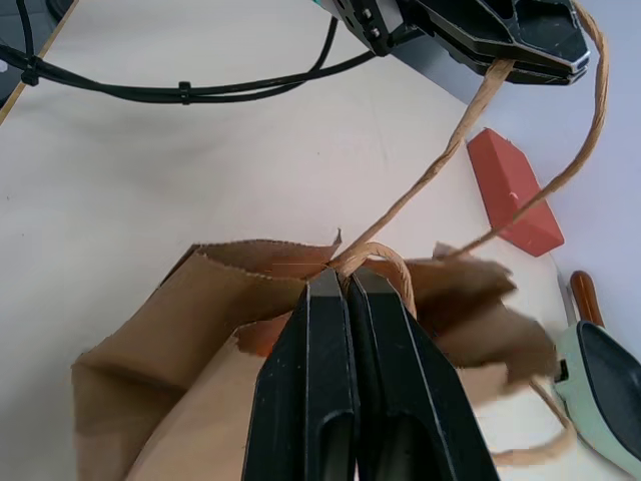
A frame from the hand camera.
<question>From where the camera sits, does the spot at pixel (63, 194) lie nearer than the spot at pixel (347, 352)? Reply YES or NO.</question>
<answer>NO</answer>
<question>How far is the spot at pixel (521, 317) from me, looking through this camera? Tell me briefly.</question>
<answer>I'd say 6in.</answer>
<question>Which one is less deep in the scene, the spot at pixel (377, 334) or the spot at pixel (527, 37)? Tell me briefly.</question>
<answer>The spot at pixel (377, 334) is closest.</answer>
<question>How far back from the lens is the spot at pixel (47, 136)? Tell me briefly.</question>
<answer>The camera is 11in from the spot at pixel (47, 136).</answer>
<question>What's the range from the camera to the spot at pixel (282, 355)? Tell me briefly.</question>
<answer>3in, roughly.</answer>
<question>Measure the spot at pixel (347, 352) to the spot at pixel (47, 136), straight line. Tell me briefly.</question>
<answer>Looks like 12in.</answer>
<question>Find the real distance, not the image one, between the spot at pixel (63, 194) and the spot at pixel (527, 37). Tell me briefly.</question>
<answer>Best guess: 11in.</answer>
